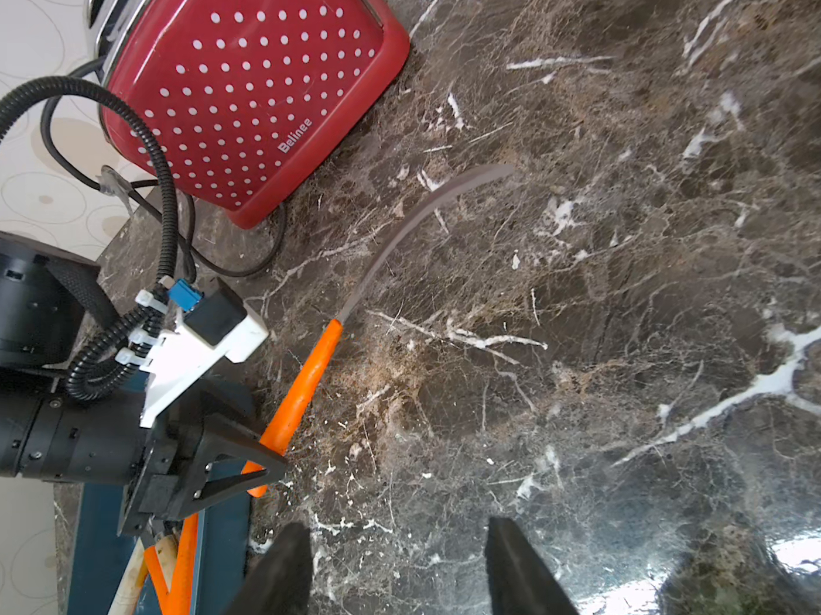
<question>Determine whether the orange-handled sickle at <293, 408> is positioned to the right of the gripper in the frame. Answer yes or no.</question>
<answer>No.</answer>
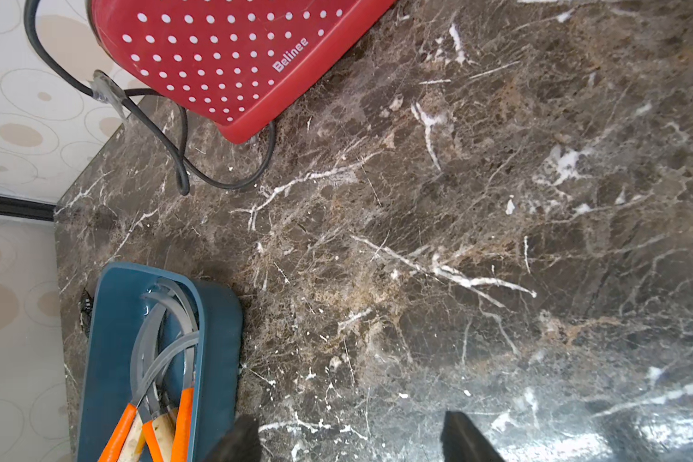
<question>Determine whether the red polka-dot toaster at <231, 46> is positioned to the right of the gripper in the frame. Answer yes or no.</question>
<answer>No.</answer>
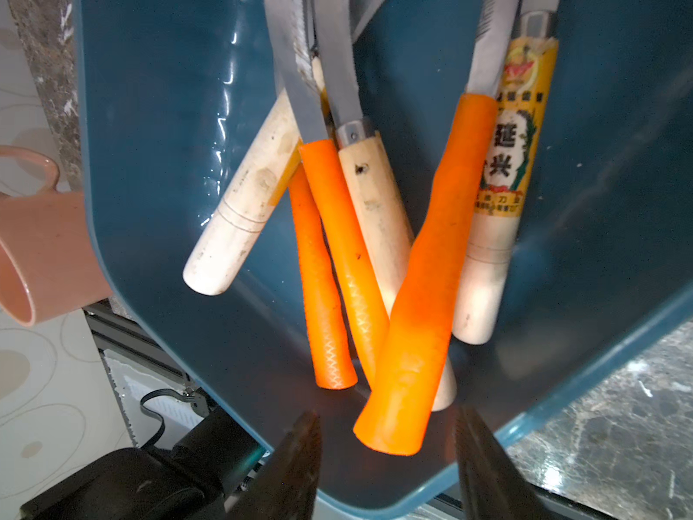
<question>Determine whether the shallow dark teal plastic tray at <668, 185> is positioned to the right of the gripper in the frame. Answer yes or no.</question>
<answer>Yes.</answer>
